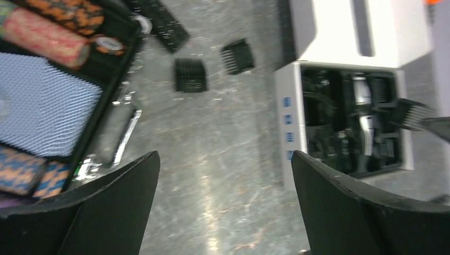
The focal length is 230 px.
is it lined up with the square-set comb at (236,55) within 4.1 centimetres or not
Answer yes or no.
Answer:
no
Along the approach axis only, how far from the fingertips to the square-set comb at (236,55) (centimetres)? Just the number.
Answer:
25
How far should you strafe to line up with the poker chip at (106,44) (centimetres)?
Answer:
left: 15
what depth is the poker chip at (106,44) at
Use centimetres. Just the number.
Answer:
28
